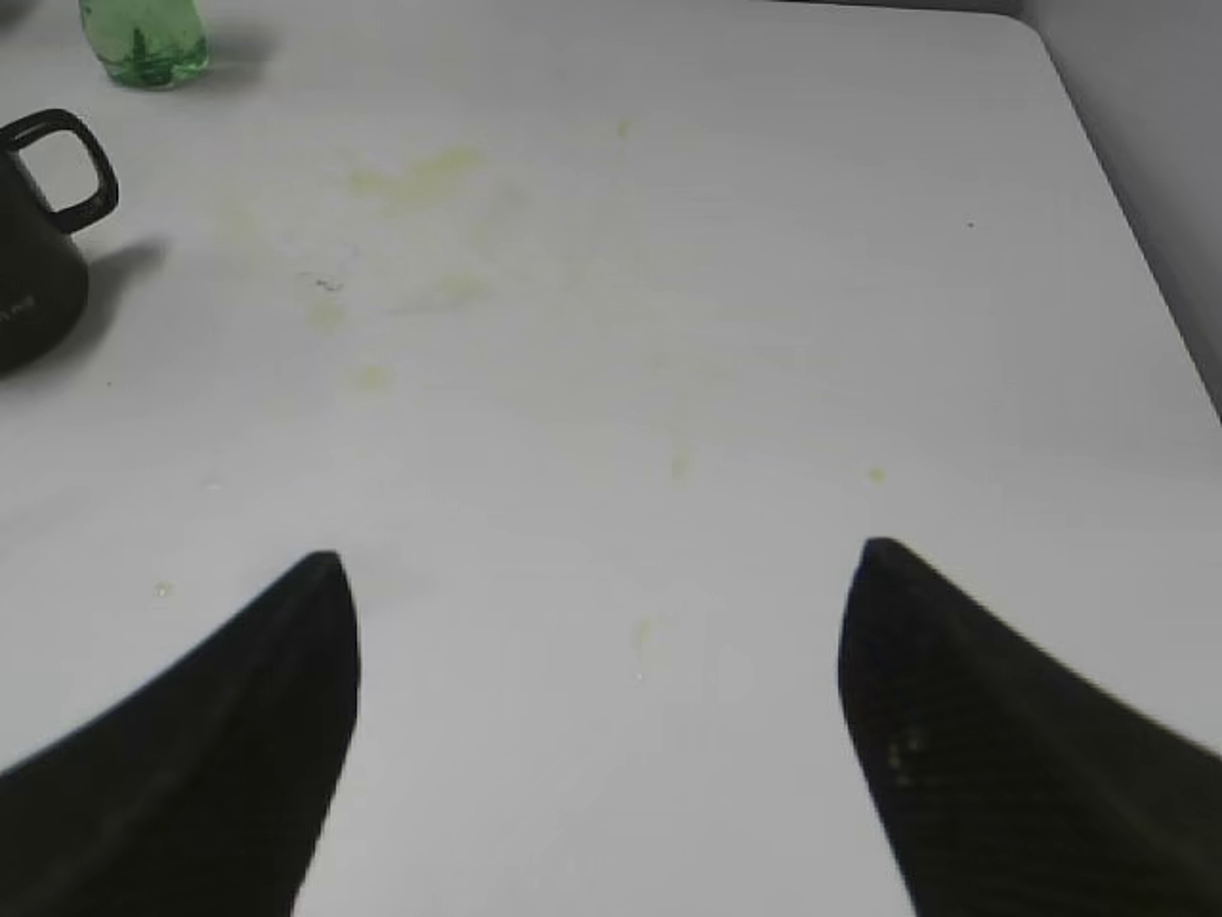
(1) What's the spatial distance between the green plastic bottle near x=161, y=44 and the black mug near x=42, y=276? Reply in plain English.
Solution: The Euclidean distance from the green plastic bottle near x=161, y=44 to the black mug near x=42, y=276 measures 19.9 cm.
